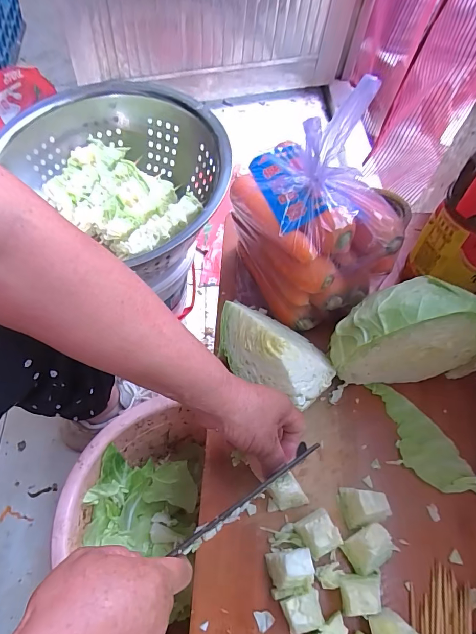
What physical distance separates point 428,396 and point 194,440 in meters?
0.366

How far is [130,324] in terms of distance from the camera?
26.6 centimetres

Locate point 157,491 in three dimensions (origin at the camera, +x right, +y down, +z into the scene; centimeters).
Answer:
(-12.6, 27.7, 51.9)

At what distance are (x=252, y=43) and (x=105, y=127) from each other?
85.9cm

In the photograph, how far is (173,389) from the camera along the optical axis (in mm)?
303

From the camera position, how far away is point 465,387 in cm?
47.0

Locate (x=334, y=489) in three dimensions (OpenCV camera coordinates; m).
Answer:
(0.103, 0.197, 0.390)

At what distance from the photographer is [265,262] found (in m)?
0.491

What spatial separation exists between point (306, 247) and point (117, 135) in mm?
430

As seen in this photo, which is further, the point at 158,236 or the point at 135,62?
the point at 135,62

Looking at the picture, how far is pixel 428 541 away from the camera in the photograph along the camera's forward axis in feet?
1.187

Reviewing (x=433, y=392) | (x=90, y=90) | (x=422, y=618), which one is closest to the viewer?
(x=422, y=618)

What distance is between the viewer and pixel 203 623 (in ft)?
0.996

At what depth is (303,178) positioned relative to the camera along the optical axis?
17.03 inches

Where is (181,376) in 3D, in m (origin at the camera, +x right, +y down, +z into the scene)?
(-0.048, 0.053, 0.292)

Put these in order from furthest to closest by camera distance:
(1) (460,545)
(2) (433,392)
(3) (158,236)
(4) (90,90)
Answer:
(4) (90,90) > (3) (158,236) > (2) (433,392) > (1) (460,545)

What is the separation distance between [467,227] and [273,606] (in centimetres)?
45.0

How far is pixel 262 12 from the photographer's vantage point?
3.963 feet

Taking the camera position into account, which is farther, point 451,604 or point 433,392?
point 433,392

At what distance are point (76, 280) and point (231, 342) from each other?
0.783ft

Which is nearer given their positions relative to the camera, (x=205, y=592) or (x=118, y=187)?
(x=205, y=592)

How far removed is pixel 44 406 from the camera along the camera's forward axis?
15.46 inches

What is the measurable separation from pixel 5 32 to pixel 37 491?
1325mm
